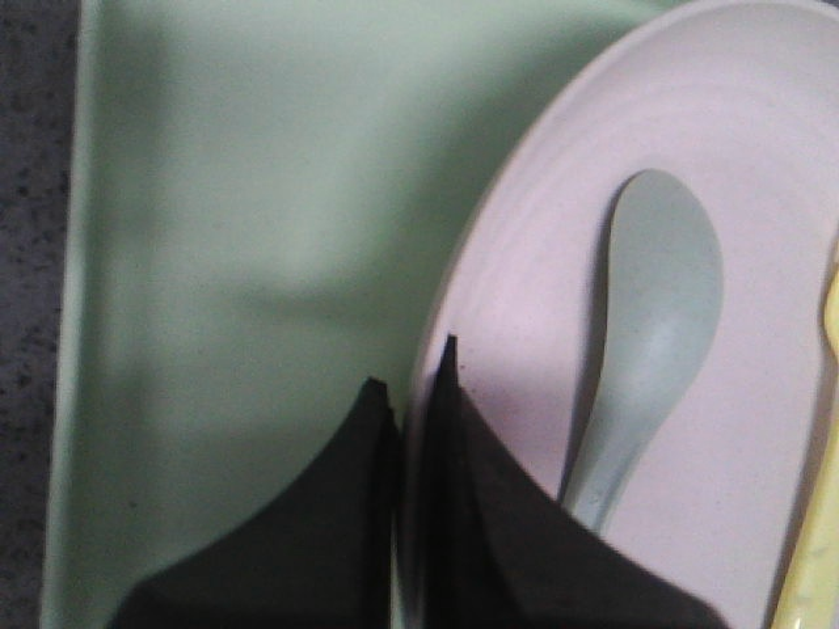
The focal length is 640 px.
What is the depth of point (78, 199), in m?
0.121
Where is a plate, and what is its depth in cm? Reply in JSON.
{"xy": [717, 95], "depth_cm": 18.3}
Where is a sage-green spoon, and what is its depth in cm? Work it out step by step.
Location: (665, 261)
Opposite edges: (629, 472), (680, 182)
Span in the image = √((680 − 629)² + (472 − 182)²) = 294 px
True span ≈ 8.3 cm
Distance from the camera = focal length × true span ÷ span in the image = 640 × 8.3 ÷ 294 = 18.1 cm
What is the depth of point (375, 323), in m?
0.161
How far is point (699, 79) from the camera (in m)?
0.177
